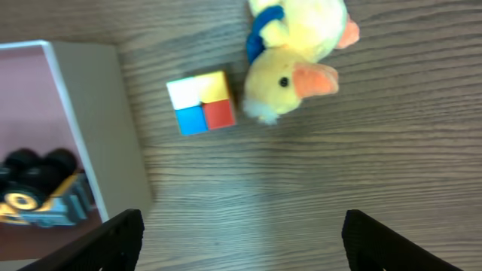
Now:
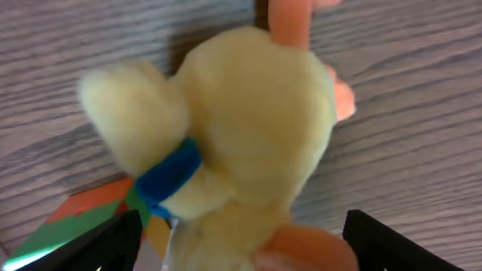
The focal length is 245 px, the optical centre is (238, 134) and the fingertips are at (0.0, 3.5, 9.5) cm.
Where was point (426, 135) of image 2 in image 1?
[403, 67]
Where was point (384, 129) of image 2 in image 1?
[377, 58]
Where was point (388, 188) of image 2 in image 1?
[378, 101]
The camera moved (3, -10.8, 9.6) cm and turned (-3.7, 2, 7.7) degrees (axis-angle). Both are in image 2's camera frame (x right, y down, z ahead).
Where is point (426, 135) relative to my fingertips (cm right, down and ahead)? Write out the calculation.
Match in image 1: (403, 67)
Lens distortion: small
Corrected for the turn = (403, 67) rotated by (3.7, -2, -7.7) degrees = (383, 30)
Parallax in y = 30 − 135 = -105 px
Pixels from centre = 30 − 134 = -104 px
Depth = (focal length × move down − pixels from centre × move ahead) / parallax = (245 × (-10.8) − (-104) × 9.6) / (-105) = (-2646 − (-998.4)) / (-105) = -1647.6 / (-105) = 15.7 cm
Right of the camera ≈ 12.2 cm
Down from the camera ≈ 0.1 cm
From the fingertips = (right, down, depth) − fingertips = (12.2, 0.1, 15.7) − (0.0, 3.5, 9.5) = (12.2, -3.4, 6.2) cm
Between the fingers? no
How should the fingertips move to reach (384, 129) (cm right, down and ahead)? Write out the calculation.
Match in image 1: (377, 58)
Lens distortion: small
Corrected for the turn = (377, 58) rotated by (3.7, -2, -7.7) degrees = (357, 24)
Parallax in y = 24 − 129 = -105 px
Pixels from centre = 24 − 134 = -110 px
Depth = (focal length × move down − pixels from centre × move ahead) / parallax = (245 × (-10.8) − (-110) × 9.6) / (-105) = (-2646 − (-1056)) / (-105) = -1590 / (-105) = 15.1 cm
Right of the camera = (x − centre x) × depth / focal length = (384 − 238) × 15.1 / 245 = 9.0 cm
Down from the camera = (y − centre y) × depth / focal length = (129 − 134) × 15.1 / 245 = -0.3 cm
From the fingertips = (right, down, depth) − fingertips = (9.0, -0.3, 15.1) − (0.0, 3.5, 9.5) = (9.0, -3.8, 5.6) cm
Between the fingers? no
